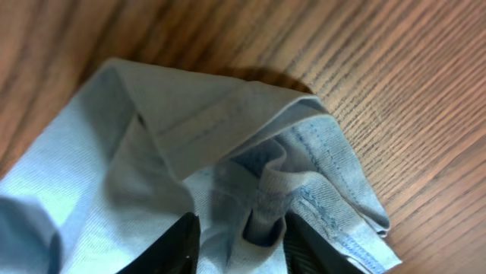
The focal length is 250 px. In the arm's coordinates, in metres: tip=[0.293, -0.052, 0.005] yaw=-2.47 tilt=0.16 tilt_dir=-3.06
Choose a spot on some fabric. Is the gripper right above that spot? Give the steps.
Fabric: at (171, 141)
Going straight down, the gripper lands at: (240, 226)
Error right in the image ≈ -0.021 m
Error up in the image ≈ 0.037 m
Image right, in the arm's axes = (cos(yaw), sin(yaw)) = (cos(-2.47), sin(-2.47)) = (-0.783, -0.622)
Image up, in the arm's axes = (-sin(yaw), cos(yaw)) = (0.622, -0.783)
Move = error right * image right + error up * image up = -0.021 * (-0.783, -0.622) + 0.037 * (0.622, -0.783) = (0.039, -0.016) m
New position = tip + move = (0.293, -0.052) + (0.039, -0.016) = (0.332, -0.068) m
Length of the move = sqrt(0.039^2 + (-0.016)^2) = 0.042 m
Lined up (within 0.02 m)? 0.042 >= 0.02, so no
